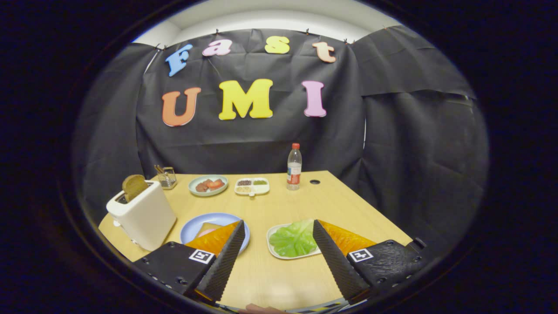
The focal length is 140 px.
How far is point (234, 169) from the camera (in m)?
0.894
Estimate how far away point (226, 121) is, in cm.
81.3
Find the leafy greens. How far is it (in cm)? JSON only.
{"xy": [293, 239], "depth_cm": 31.0}
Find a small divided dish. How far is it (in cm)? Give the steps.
Location: (252, 186)
Edge pixels: (234, 188), (269, 186)
Size in the image = √((269 − 234)² + (188 − 186)²) = 35 px
True size ≈ 15.9 cm
Distance from the camera = focal length × true size / size in the image = 140 × 15.9 / 35 = 63.6 cm
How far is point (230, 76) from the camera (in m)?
0.725
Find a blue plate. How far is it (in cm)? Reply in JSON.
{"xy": [192, 226], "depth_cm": 30.8}
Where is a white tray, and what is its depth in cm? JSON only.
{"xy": [271, 249], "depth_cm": 27.7}
